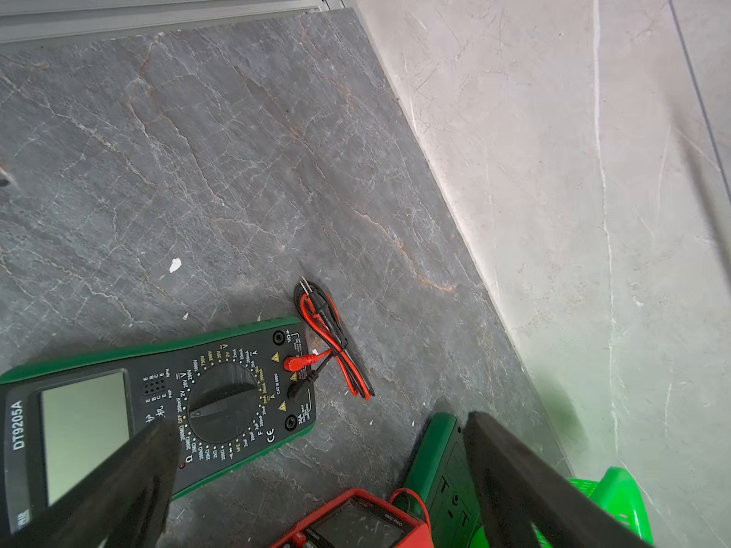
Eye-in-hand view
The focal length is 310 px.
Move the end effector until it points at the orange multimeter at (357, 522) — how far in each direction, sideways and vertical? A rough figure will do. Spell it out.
right: twenty-five millimetres, down: one hundred sixty-eight millimetres

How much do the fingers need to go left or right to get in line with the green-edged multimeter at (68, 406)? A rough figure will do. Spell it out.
left: one hundred twenty-eight millimetres

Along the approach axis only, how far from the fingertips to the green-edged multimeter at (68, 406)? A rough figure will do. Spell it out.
forty-five millimetres

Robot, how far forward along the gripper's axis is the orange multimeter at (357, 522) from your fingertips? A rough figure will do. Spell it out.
fifty-five millimetres

